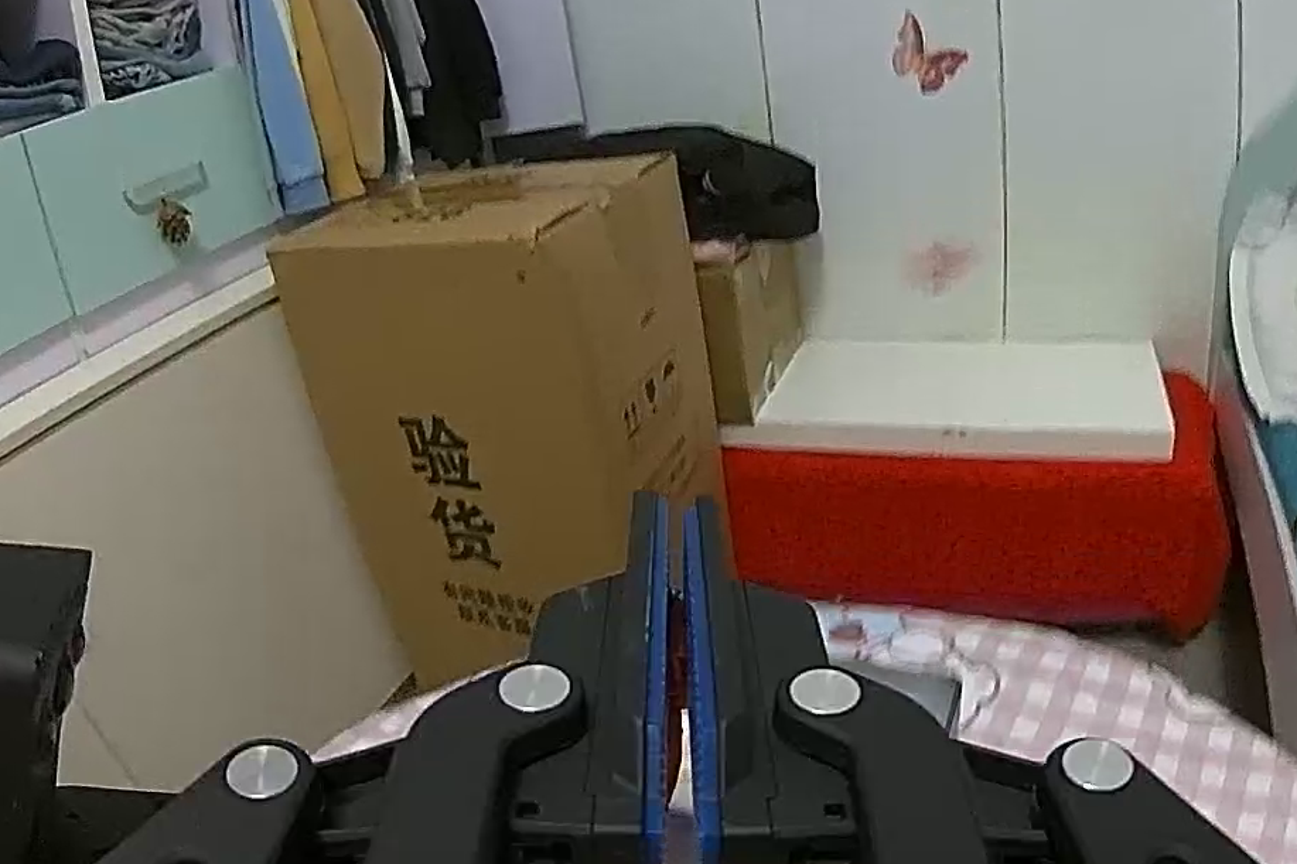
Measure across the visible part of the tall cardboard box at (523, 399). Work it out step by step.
Actual size ≈ 52.5 cm
Edges: (334, 463), (701, 340)
Size in the image = sqrt((701 - 334)^2 + (463 - 340)^2) = 387 px
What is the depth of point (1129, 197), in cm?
126.4
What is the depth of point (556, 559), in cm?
102.7
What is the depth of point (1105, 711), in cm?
34.7
